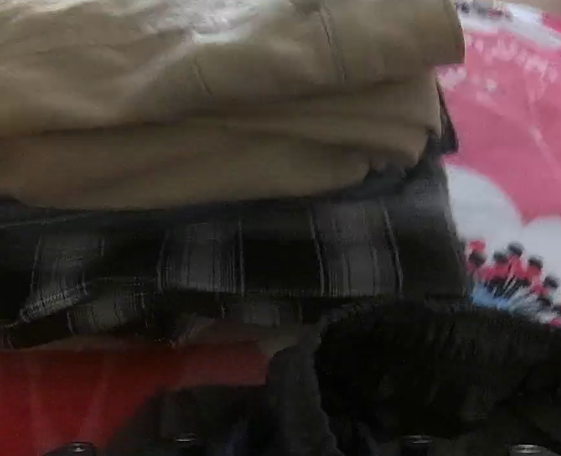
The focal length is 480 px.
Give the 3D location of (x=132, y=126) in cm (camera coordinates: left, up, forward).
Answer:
(4.3, 3.1, 13.7)

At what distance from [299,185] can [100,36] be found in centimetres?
7.8

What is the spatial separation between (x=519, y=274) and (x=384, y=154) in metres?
0.141

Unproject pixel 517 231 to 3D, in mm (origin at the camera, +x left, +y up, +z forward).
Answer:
(-140, 1, 265)

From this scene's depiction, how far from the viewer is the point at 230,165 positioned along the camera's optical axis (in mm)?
149

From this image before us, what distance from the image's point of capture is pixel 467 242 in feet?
0.843

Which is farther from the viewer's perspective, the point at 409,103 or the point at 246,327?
the point at 246,327

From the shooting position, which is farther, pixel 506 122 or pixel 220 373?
pixel 506 122

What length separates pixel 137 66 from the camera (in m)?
0.128

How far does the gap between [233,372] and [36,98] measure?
0.432ft

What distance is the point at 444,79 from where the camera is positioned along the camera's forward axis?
0.381 m

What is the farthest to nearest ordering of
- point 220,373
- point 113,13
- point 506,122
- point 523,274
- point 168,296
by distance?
point 506,122 > point 523,274 > point 220,373 > point 168,296 > point 113,13

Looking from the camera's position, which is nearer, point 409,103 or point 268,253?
point 409,103

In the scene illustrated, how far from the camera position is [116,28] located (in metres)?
0.131

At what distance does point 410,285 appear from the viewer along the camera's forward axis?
180mm

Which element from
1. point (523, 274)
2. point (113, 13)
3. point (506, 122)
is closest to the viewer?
point (113, 13)

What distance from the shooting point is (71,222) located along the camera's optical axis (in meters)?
0.164

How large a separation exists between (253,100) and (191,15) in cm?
3.4

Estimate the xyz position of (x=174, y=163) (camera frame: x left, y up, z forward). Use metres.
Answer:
(0.033, 0.020, 0.147)

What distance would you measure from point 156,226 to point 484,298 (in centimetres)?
16.3

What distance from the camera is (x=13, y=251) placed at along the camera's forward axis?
0.164 metres

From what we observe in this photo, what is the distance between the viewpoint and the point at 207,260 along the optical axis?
0.174 m

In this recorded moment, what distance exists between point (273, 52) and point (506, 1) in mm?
1579
